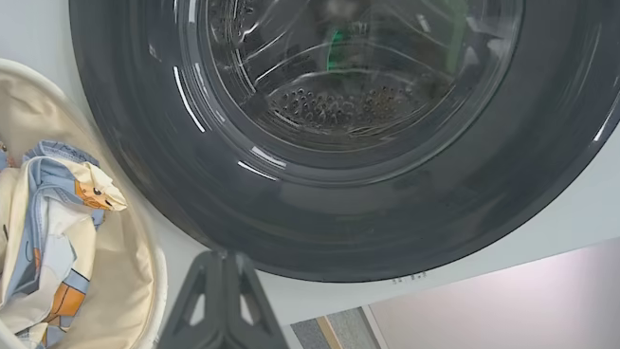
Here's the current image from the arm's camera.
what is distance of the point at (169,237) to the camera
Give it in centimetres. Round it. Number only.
55
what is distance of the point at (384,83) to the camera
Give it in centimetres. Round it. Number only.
48
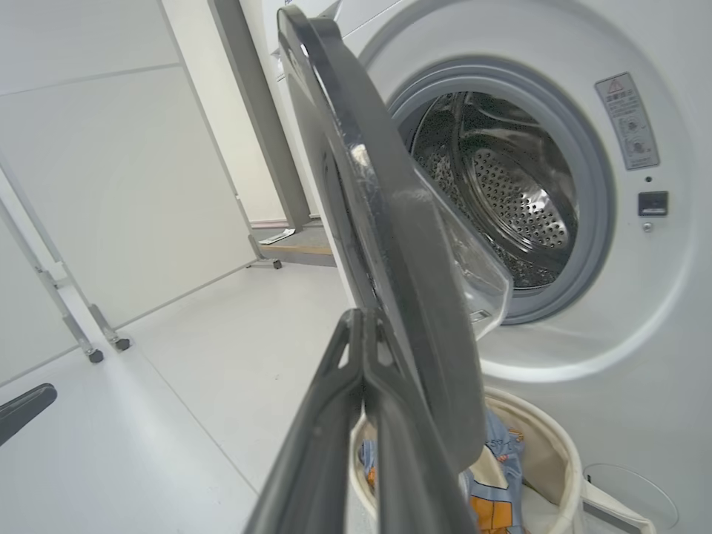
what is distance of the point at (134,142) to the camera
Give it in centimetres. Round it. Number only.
181
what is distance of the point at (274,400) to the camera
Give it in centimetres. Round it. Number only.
106
